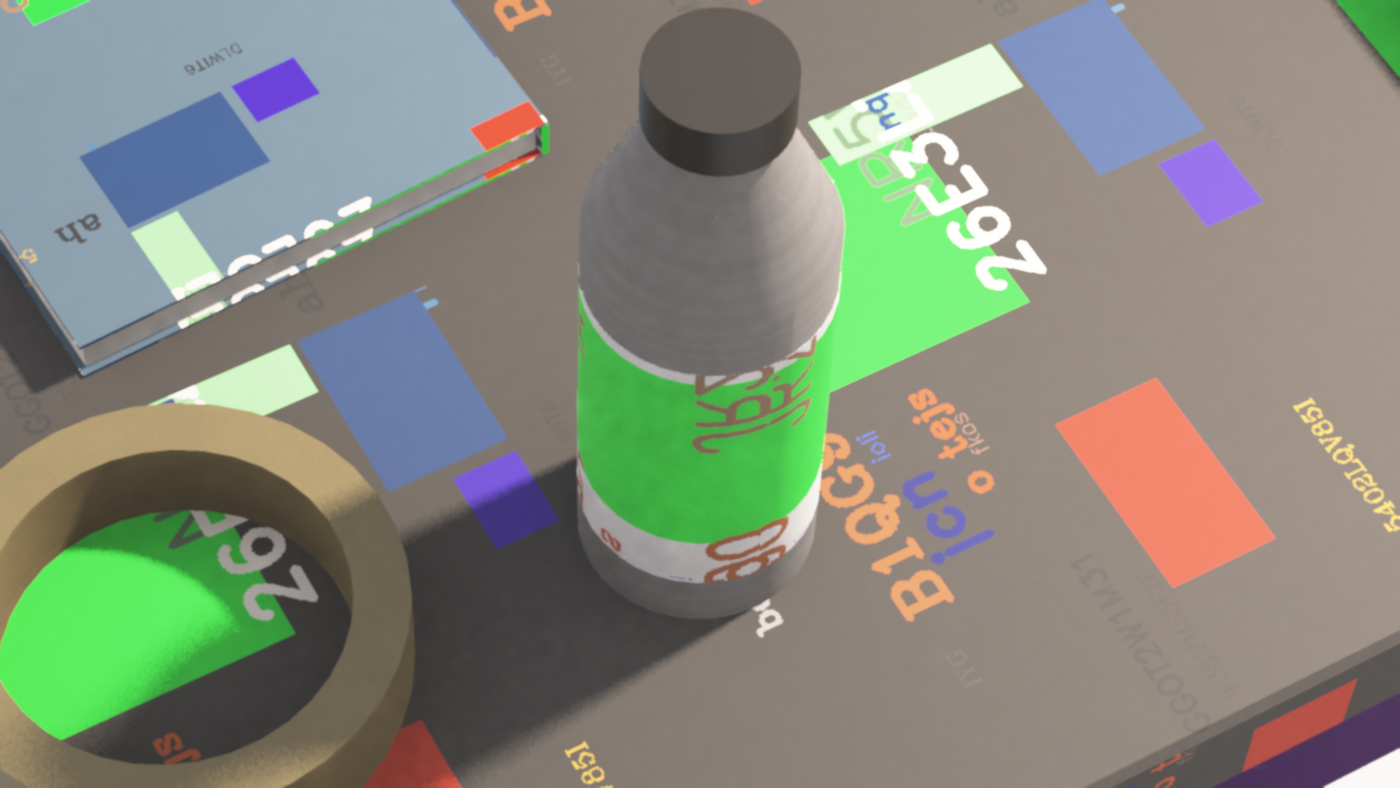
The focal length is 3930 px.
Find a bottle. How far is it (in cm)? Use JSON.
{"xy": [706, 325], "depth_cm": 75.2}
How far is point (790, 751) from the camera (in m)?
0.825
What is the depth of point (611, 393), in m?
0.786
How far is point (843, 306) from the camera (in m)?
0.890
